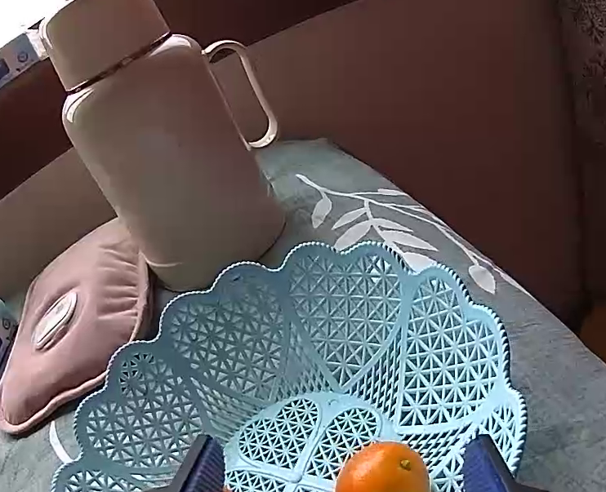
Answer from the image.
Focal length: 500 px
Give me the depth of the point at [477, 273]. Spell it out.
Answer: two hundred eighty-nine millimetres
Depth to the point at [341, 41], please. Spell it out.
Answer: six hundred twenty-three millimetres
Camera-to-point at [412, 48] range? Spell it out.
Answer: six hundred fifty-five millimetres
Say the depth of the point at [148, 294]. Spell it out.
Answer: three hundred seventy-eight millimetres
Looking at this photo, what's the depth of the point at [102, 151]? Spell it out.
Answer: three hundred forty-two millimetres
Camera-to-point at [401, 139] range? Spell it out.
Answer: seven hundred five millimetres
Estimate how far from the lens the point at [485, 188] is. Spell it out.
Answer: seven hundred eighty-five millimetres
